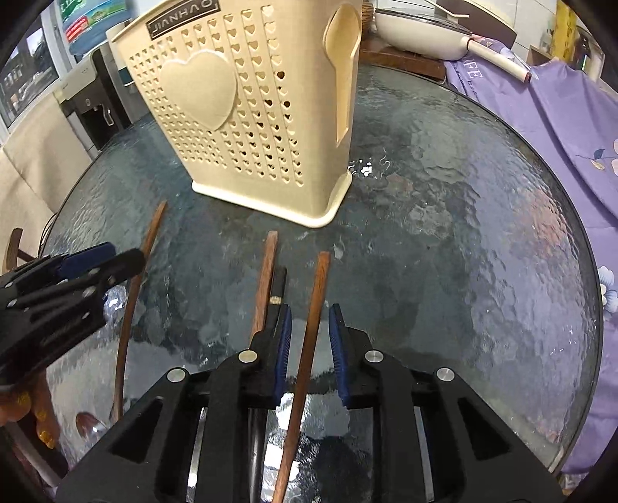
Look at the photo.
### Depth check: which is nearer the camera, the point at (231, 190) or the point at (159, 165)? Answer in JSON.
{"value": "point at (231, 190)"}

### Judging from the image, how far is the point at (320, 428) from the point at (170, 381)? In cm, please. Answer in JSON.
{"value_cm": 8.5}

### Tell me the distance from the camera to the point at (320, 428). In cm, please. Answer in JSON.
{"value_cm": 10.1}

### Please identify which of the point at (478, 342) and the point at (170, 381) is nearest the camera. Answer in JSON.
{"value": "point at (170, 381)"}

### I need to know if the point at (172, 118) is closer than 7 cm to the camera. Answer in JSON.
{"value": false}

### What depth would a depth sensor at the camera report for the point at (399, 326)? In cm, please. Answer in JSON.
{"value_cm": 12.6}

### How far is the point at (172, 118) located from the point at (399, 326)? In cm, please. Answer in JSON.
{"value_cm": 19.4}

